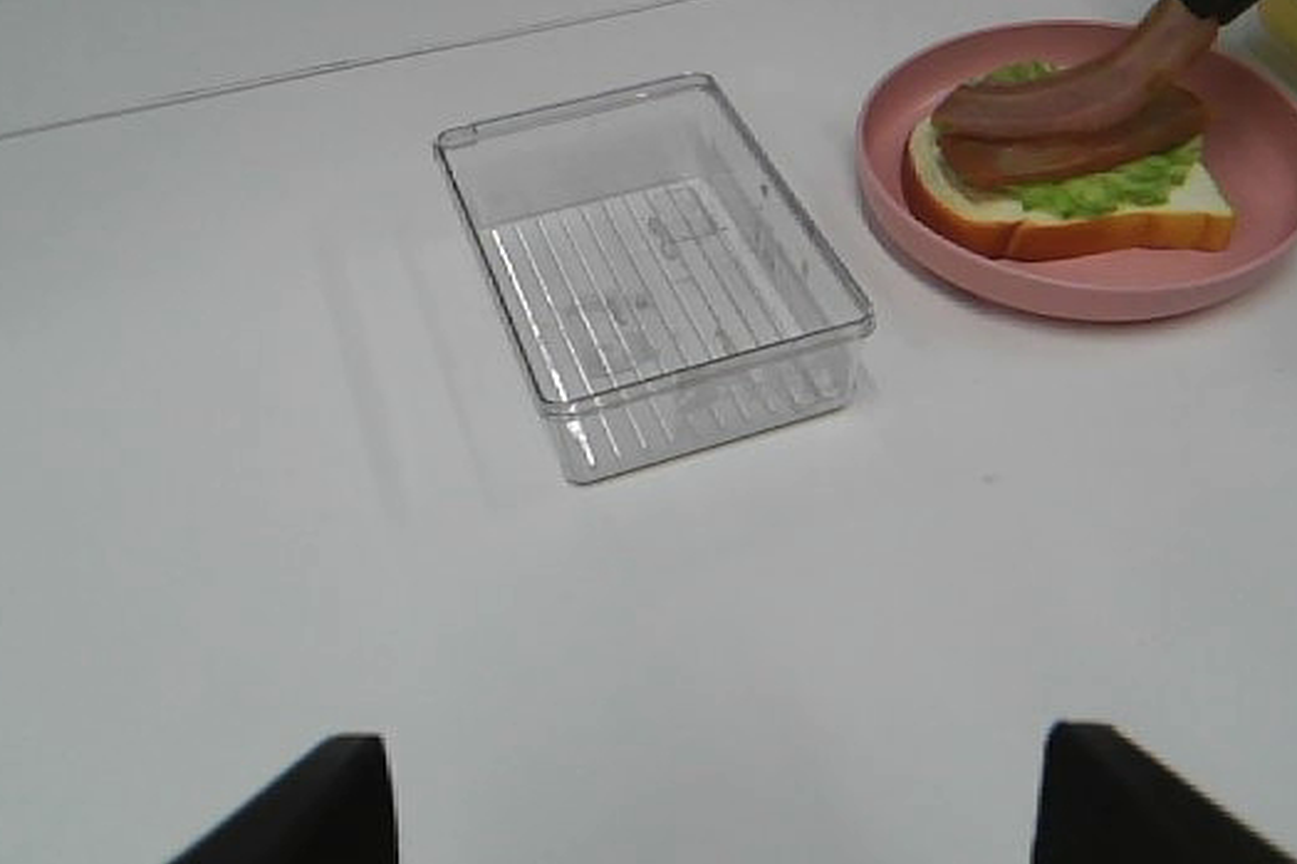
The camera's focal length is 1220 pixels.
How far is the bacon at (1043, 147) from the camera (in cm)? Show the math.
Actual size: about 12.1 cm
Edges: (952, 168), (1205, 112)
Size in pixels = sqrt((1205 - 952)^2 + (168 - 112)^2) = 259 px
Distance = focal length * actual size / size in pixels = 1220 * 12.1 / 259 = 57.0 cm
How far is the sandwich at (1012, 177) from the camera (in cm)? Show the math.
Actual size: about 13.3 cm
Edges: (904, 184), (1203, 166)
Size in pixels = sqrt((1203 - 904)^2 + (184 - 166)^2) = 300 px
Distance = focal length * actual size / size in pixels = 1220 * 13.3 / 300 = 54.1 cm
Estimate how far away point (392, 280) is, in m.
0.56
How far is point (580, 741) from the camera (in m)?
0.40
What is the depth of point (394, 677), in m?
0.42
